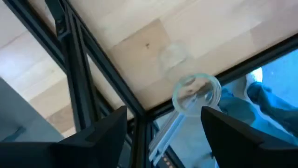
Q1. Guess how far the point at (146,148) is from the lens.
A. 16 centimeters
B. 11 centimeters
C. 32 centimeters
D. 22 centimeters
A1. D

Q2. Compute the depth of the point at (83,116) in camera coordinates.
A. 29 centimeters
B. 20 centimeters
C. 14 centimeters
D. 42 centimeters
A2. C

Q3. How far does the camera sit from the black frame rail at (76,88)?
A. 89 centimeters
B. 15 centimeters
C. 28 centimeters
D. 49 centimeters
A3. B

Q4. Can you tell how far the point at (218,35) is from the camera?
A. 26 centimeters
B. 51 centimeters
A4. A

Q5. Judging from the image, how far is the black frame rail at (76,88) from the point at (129,49)?
A. 7 centimeters
B. 9 centimeters
C. 19 centimeters
D. 13 centimeters
A5. D

Q6. Can you measure the point at (146,148) to the point at (83,116)?
A. 6 centimeters
B. 12 centimeters
A6. B

Q7. From the viewpoint of this shot, is the point at (129,49) under 10 centimeters away?
A. Yes
B. No
A7. B

Q8. What's the spatial distance between the point at (121,58) and the point at (104,18)?
A. 7 centimeters
B. 14 centimeters
A8. A

